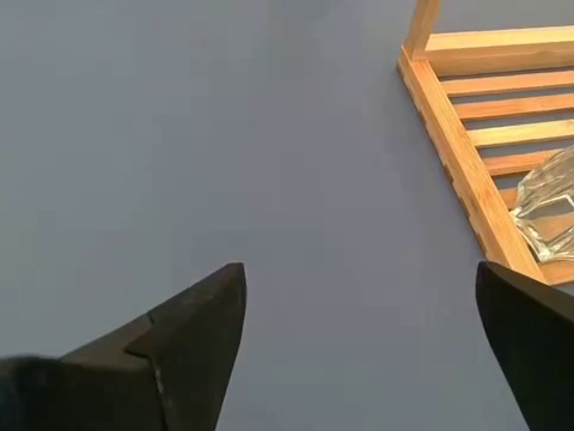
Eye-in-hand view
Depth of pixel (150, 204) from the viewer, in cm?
24.8 cm

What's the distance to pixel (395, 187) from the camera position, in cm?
25.5 cm

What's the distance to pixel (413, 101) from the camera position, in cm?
29.7 cm

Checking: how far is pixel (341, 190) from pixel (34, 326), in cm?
18.5 cm

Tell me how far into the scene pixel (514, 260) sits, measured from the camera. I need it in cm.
20.8 cm

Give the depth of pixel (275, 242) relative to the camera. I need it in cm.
23.4 cm

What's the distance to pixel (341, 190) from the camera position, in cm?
25.3 cm

